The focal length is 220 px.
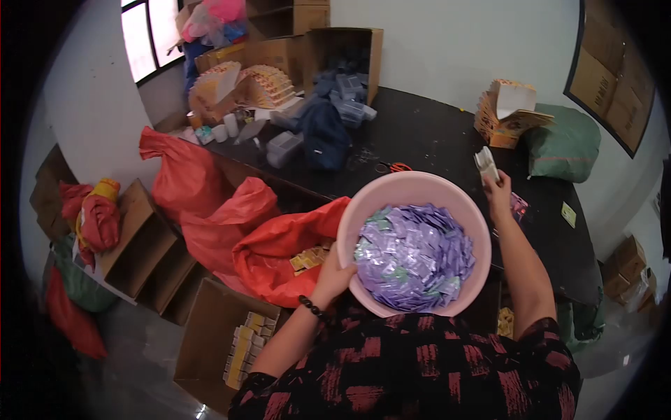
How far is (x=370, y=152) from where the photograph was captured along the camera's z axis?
81.5cm

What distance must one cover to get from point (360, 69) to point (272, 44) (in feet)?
1.999

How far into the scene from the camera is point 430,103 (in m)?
1.238

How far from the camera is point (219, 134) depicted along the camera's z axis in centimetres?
90.1

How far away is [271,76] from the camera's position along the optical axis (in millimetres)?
1033

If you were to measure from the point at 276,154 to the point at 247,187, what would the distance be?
180mm

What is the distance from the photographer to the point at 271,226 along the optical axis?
24.57 inches

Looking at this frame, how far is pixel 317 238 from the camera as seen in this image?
31.17 inches

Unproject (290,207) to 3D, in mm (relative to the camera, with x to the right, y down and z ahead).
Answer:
(-404, -9, 1417)

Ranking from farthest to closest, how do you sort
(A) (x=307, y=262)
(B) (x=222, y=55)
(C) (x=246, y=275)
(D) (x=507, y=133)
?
(B) (x=222, y=55), (D) (x=507, y=133), (A) (x=307, y=262), (C) (x=246, y=275)

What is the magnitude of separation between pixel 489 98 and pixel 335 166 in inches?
33.89

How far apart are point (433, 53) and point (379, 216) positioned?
1.577m

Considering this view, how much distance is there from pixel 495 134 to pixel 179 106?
285.2 centimetres

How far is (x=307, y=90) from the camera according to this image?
96.4cm

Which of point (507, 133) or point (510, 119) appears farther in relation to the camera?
point (507, 133)

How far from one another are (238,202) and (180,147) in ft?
1.524

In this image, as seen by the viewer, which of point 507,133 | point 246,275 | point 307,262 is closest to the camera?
point 246,275

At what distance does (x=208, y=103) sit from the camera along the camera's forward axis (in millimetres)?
909

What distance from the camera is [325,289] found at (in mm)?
362

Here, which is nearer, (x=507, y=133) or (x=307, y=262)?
(x=307, y=262)

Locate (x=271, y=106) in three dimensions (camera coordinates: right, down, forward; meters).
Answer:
(-0.457, -0.594, 1.083)

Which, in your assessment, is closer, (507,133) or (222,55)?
(507,133)

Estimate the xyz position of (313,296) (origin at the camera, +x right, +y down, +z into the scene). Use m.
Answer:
(-0.065, 0.157, 0.360)
